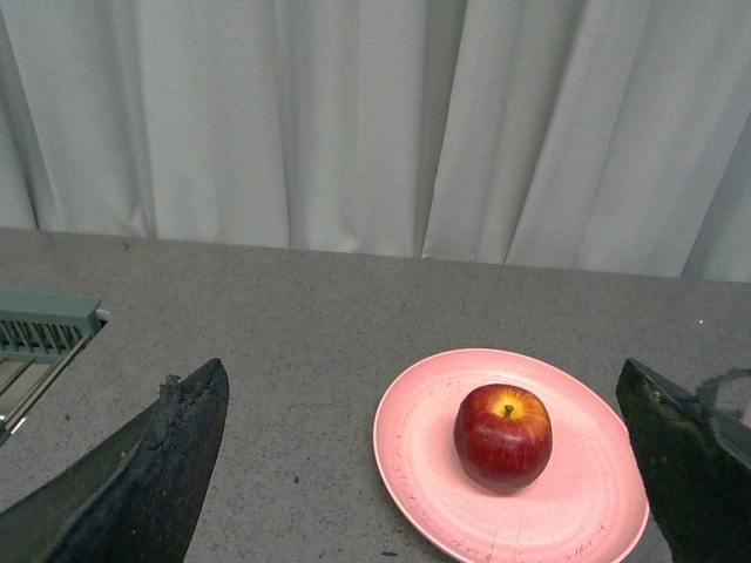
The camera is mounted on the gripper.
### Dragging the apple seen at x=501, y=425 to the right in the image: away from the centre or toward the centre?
away from the centre

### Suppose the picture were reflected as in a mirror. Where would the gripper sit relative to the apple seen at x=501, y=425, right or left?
right

